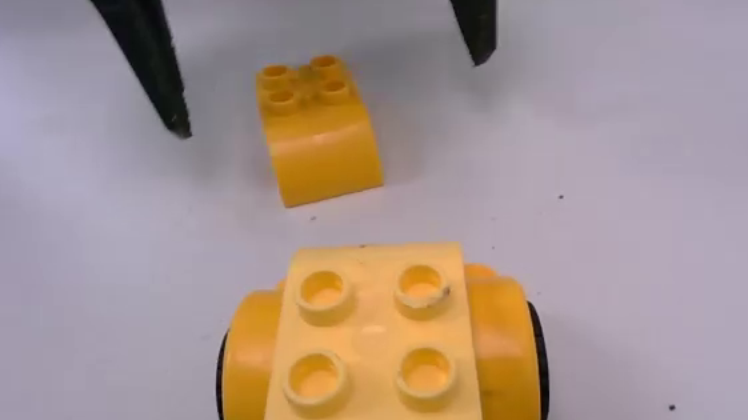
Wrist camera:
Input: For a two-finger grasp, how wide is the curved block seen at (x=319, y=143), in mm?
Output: 32 mm wide.
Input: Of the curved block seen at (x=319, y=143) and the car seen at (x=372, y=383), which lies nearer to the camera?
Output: The nearer one is the car.
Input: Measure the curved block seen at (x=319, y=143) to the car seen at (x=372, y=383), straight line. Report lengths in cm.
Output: I get 9.7 cm.
